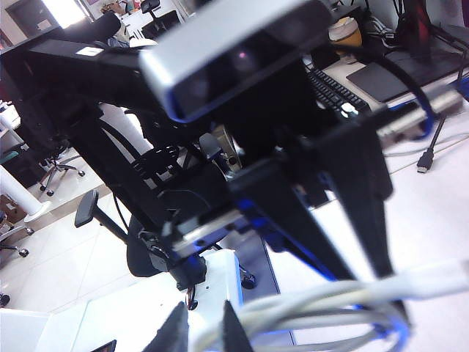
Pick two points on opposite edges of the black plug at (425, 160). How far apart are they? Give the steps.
Real span ≈ 4.6 cm
Endpoints: (421, 172), (430, 148)
Apparent span = √((430 - 421)² + (172 - 148)²) = 26 px
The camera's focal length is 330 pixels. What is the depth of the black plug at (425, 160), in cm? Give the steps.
Depth = focal length × real span / apparent span = 330 × 4.6 / 26 = 58.4 cm
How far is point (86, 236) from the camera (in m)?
2.54
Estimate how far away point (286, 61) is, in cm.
13.3
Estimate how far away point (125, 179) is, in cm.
49.3
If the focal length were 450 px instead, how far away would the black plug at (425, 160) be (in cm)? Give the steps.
Depth = focal length × real span / apparent span = 450 × 4.6 / 26 = 79.6 cm
